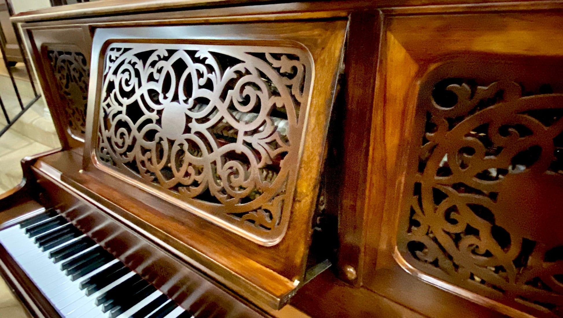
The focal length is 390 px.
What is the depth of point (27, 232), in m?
0.79
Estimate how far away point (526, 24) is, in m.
0.32
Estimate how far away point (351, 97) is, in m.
0.40
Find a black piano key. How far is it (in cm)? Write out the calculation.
Pixel: (89, 261)
Edges: (64, 271), (108, 253)
Span in pixels = √((108 - 64)² + (271 - 253)²) = 48 px
True span ≈ 8.6 cm
Distance from the camera = focal length × true span / span in pixels = 390 × 8.6 / 48 = 69.9 cm
